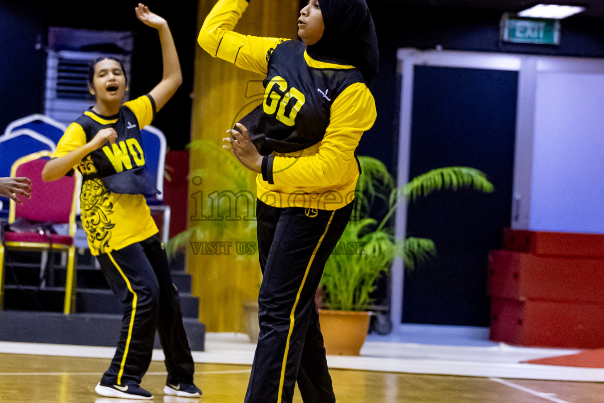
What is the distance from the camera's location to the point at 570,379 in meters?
11.4

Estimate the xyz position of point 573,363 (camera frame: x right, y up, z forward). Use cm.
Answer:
(209, -125, 1374)

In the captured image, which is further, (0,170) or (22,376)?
(0,170)

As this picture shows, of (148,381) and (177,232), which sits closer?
(148,381)

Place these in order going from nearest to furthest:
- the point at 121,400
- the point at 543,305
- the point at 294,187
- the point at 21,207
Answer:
1. the point at 294,187
2. the point at 121,400
3. the point at 21,207
4. the point at 543,305

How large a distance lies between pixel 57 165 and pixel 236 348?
17.1ft

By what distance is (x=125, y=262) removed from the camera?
8426mm

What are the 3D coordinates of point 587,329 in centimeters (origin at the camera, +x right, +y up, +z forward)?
(265, -118, 1650)

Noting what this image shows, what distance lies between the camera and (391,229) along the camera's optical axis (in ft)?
57.6

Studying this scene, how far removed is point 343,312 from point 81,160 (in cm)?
518

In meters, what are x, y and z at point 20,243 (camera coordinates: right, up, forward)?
(-2.01, -0.30, 12.63)

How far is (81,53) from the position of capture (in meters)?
17.4

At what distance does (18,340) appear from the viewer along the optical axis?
12.2 metres

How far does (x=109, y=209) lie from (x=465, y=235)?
9.70m

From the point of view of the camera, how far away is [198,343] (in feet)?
40.2

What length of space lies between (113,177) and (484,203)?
980cm

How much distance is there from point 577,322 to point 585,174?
1.89 metres

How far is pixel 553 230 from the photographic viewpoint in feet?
58.0

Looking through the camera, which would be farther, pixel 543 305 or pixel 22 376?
pixel 543 305

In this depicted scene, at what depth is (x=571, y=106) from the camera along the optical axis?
17789mm

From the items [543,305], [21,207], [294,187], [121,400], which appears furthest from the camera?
[543,305]

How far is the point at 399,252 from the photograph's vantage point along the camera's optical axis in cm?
1357

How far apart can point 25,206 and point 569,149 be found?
6.86 metres
